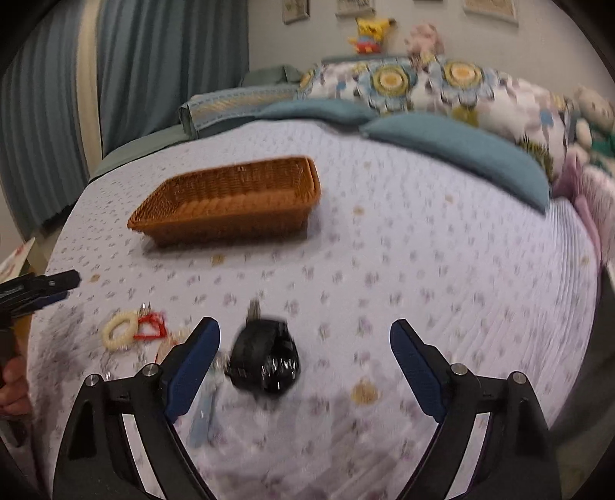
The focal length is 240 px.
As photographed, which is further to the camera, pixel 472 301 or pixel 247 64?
pixel 247 64

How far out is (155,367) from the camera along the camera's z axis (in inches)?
2.65

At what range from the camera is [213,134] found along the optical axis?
1.04 meters

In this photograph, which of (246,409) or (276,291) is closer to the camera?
(246,409)

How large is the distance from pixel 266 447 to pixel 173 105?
252.6cm

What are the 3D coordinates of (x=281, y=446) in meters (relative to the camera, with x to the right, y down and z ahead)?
(-0.017, 0.132, 0.124)

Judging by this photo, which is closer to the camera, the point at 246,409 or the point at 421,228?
the point at 246,409

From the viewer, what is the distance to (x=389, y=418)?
0.14m

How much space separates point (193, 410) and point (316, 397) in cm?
10.0

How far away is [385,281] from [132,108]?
2446 mm

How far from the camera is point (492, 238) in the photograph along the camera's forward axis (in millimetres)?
317

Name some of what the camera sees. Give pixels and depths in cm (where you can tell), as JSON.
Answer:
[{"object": "brown wicker basket", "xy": [231, 200], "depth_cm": 40.5}, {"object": "black watch", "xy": [265, 358], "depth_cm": 13.1}, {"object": "cream spiral bracelet", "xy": [112, 339]}, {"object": "red cord", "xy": [152, 327]}]

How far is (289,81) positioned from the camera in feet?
4.75

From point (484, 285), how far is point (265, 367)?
0.861ft

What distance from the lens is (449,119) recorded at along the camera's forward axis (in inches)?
22.34

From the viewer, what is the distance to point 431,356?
7.6cm

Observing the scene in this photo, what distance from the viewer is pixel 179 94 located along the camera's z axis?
5.325 ft

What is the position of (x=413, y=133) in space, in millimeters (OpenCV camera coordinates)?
(320, -370, 588)
